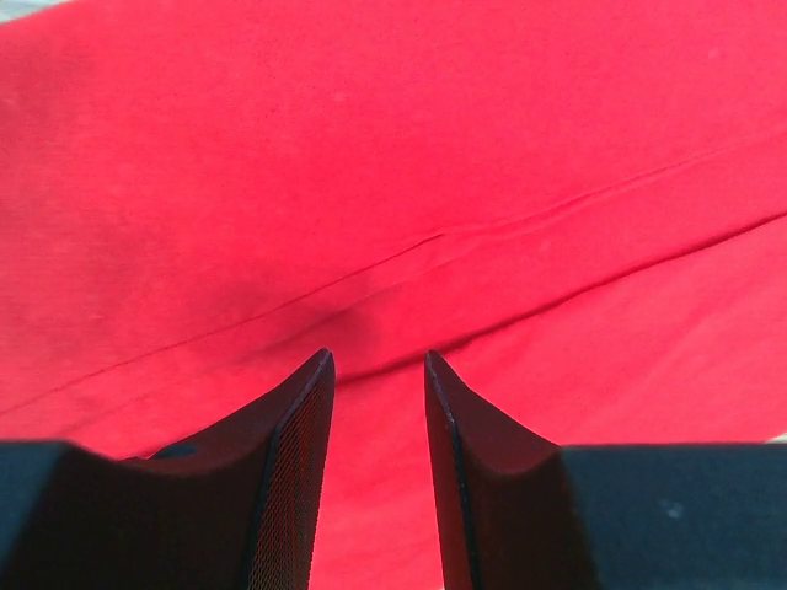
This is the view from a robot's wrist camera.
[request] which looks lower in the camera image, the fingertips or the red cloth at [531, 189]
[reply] the fingertips
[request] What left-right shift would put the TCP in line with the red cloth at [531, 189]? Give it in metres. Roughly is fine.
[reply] right 0.06
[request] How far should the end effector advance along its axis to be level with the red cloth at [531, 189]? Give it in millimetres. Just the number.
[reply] 60
